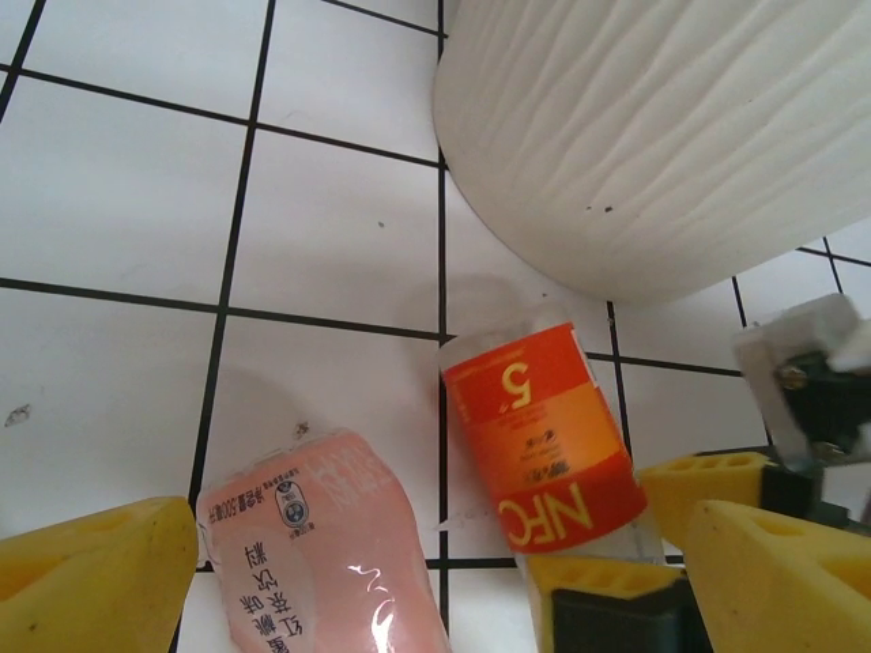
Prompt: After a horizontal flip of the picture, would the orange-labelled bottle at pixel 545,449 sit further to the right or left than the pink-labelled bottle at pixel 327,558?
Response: Left

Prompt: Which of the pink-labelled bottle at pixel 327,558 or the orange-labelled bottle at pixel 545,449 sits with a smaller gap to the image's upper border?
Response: The orange-labelled bottle

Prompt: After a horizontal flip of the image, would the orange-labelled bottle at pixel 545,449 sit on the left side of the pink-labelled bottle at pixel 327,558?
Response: Yes

